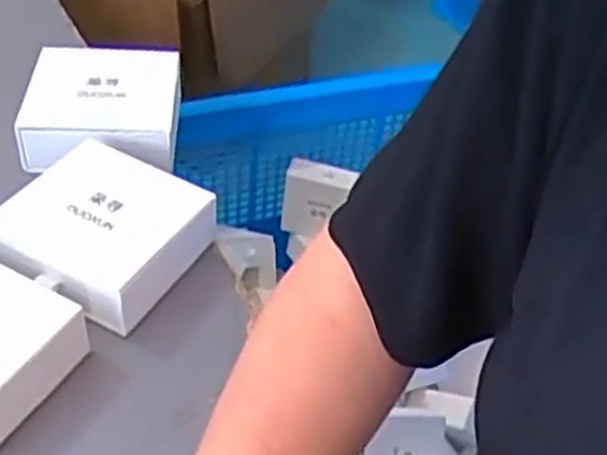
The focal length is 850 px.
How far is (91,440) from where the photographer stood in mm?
408

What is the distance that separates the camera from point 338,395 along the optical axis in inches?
13.50

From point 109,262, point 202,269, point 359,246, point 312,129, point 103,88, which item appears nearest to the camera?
point 359,246

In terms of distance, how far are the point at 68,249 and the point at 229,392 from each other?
14.2 cm

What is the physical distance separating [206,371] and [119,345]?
4.8 cm

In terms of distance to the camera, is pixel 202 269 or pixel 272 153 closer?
pixel 202 269

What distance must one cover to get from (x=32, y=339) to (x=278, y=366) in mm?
131

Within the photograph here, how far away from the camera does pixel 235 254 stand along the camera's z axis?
996mm

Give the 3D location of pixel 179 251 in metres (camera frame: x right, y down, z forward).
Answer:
(-0.068, 0.013, 0.471)

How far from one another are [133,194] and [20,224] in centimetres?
6.2

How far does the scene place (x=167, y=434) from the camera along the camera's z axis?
0.41m

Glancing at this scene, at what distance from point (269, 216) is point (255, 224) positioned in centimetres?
2.2

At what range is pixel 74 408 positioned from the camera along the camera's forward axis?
16.50 inches

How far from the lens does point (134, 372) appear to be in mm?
440

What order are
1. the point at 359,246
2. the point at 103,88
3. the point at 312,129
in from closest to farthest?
the point at 359,246 < the point at 103,88 < the point at 312,129

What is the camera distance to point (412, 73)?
107.7 centimetres

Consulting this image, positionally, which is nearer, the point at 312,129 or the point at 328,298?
the point at 328,298

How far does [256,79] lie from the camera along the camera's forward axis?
67.47 inches

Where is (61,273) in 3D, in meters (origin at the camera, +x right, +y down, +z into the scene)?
(-0.126, 0.024, 0.445)

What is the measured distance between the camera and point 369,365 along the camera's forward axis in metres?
0.35

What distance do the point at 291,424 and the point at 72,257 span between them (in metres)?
0.18

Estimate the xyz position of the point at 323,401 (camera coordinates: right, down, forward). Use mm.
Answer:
(8, 69, 337)

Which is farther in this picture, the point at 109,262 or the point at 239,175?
the point at 239,175
